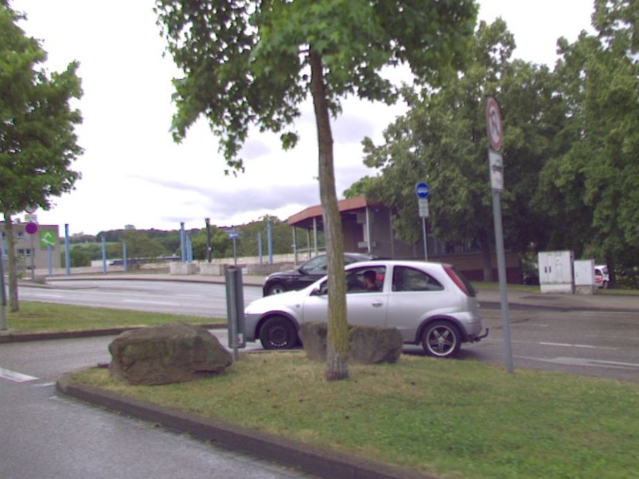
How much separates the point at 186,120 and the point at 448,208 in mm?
18067

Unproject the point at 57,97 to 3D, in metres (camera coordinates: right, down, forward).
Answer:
(-6.01, -3.20, 16.61)

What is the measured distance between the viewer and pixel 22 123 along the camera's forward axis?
16.1 metres

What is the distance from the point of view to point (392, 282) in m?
10.3

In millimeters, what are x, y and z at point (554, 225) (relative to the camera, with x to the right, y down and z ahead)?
(10206, -617, 29873)

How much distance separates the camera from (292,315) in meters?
10.4

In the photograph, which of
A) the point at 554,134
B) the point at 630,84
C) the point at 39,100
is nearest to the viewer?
the point at 39,100

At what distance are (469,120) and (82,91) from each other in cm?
1560

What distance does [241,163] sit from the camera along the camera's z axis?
8.73m

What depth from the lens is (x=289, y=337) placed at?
1071 cm

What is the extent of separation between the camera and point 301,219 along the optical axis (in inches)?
1555

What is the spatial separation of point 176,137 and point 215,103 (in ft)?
2.00

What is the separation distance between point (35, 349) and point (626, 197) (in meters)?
22.2

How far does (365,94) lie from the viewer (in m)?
6.99

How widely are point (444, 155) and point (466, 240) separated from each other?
4.38 metres

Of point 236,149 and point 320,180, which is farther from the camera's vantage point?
point 236,149

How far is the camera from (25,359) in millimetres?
10621

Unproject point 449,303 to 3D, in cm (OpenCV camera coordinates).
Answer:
(189, 90, 1000)

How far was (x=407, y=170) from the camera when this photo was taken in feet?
87.2

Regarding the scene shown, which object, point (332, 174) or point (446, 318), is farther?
point (446, 318)

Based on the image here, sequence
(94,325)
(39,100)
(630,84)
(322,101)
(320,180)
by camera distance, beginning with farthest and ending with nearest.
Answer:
1. (630,84)
2. (39,100)
3. (94,325)
4. (322,101)
5. (320,180)

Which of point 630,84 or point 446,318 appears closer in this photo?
point 446,318

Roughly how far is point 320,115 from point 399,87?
959mm
